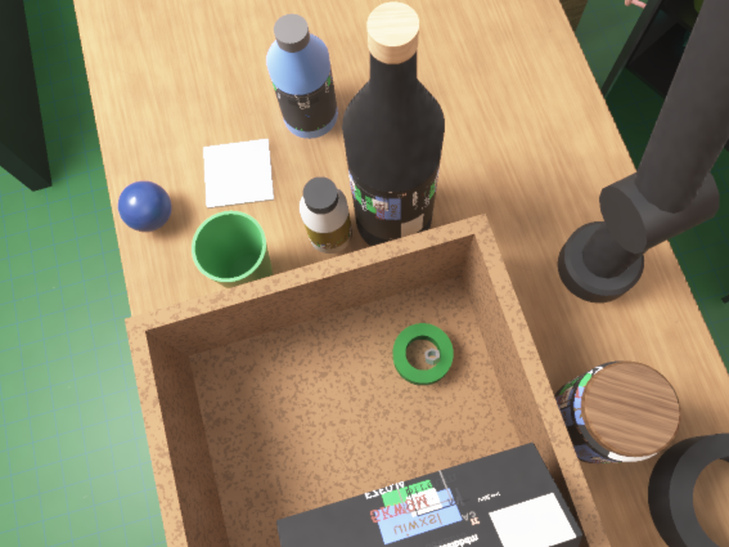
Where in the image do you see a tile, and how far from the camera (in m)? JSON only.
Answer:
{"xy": [238, 174], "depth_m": 0.687}

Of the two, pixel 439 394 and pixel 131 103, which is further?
pixel 131 103

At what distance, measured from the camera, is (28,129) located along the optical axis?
166.9 centimetres

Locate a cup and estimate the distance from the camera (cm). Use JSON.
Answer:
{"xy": [232, 249], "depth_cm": 63.9}

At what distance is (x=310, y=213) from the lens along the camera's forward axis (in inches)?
23.04

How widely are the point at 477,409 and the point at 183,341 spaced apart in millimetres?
271

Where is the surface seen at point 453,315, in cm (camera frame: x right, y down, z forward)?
(8.4, 4.0, 63.5)

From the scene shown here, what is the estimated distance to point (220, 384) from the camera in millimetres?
626

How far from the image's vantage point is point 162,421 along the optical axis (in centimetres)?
50.2

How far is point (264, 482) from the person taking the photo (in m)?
0.599

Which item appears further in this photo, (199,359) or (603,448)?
(199,359)

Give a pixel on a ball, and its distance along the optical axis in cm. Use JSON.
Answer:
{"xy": [144, 206], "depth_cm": 63.3}

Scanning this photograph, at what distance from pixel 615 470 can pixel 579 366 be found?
0.312ft

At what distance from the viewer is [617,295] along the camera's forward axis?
0.610m

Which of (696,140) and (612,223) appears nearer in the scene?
(696,140)

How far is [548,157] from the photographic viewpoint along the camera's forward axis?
0.682m

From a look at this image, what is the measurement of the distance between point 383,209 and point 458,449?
0.227 meters

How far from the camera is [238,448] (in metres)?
0.608

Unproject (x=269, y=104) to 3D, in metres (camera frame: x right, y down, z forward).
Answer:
(-0.102, -0.181, 0.714)

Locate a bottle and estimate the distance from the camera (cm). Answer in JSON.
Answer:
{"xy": [325, 215], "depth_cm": 58.3}

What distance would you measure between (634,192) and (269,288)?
0.918 feet
